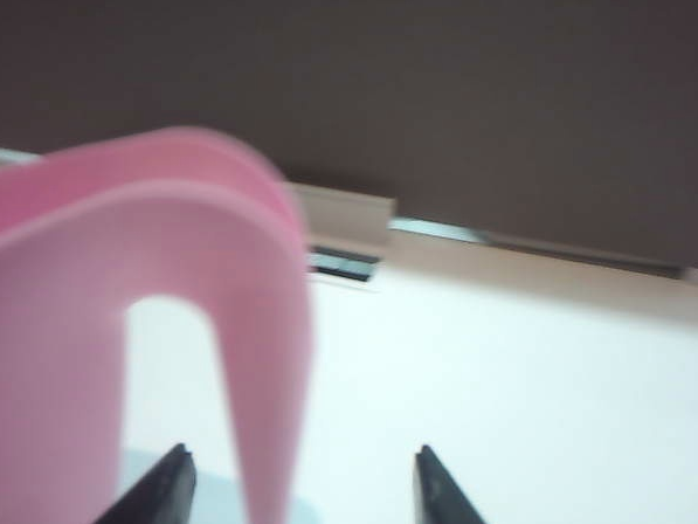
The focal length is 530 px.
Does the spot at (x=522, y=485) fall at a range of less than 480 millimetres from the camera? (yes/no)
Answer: Yes.
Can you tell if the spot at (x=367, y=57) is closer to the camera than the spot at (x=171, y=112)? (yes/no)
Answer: Yes.
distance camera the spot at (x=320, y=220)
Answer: Around 624 millimetres.
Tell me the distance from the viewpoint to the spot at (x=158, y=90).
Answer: Around 625 millimetres.
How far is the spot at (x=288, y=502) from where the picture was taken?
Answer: Around 303 millimetres.
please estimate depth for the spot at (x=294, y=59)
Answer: Around 565 millimetres.
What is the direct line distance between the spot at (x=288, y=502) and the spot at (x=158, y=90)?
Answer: Around 501 millimetres.
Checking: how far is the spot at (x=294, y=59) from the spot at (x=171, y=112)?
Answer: Around 173 millimetres.
